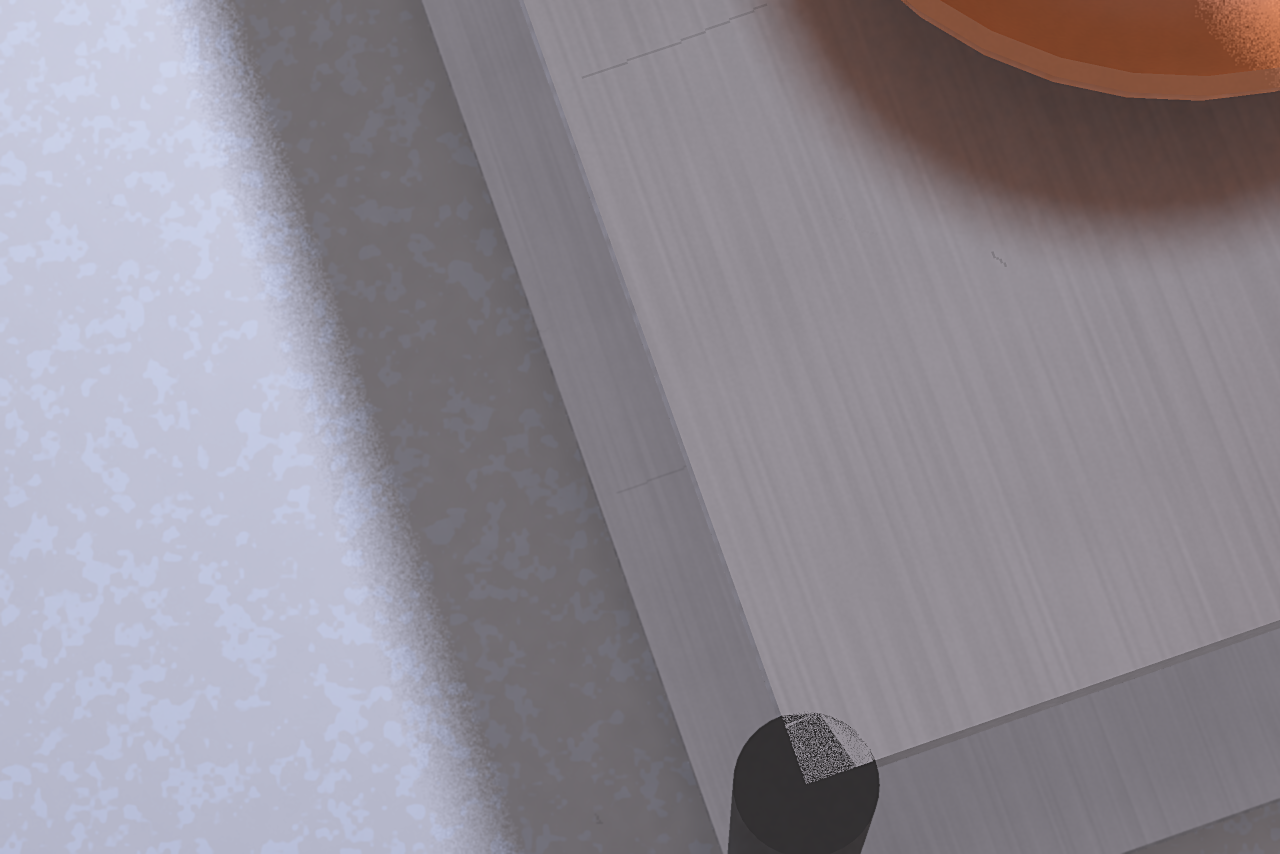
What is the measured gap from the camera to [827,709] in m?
0.531

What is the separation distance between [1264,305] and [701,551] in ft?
0.946

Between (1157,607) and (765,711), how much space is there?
28.2 cm

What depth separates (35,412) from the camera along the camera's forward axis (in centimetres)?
83.7

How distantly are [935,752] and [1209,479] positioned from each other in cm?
27.6

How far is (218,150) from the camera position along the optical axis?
853mm

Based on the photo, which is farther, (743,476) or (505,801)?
(505,801)

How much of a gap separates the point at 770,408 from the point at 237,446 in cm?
31.4

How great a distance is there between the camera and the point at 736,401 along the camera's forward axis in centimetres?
54.3

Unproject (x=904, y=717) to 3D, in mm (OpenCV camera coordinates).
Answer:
(39, 43, 530)

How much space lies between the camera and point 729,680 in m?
0.811

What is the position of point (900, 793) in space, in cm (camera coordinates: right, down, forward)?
(5.8, 8.2, 80.4)

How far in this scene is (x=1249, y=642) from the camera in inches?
31.94

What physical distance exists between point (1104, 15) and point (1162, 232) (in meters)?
0.034

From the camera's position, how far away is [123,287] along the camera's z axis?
84.5 cm

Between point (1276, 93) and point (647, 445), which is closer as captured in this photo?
point (1276, 93)

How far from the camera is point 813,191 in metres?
0.551

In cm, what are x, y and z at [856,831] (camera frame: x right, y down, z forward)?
(3.2, 5.9, 52.6)

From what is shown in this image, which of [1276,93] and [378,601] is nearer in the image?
[1276,93]

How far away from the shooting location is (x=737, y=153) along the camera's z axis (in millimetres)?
553

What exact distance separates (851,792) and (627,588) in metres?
0.300
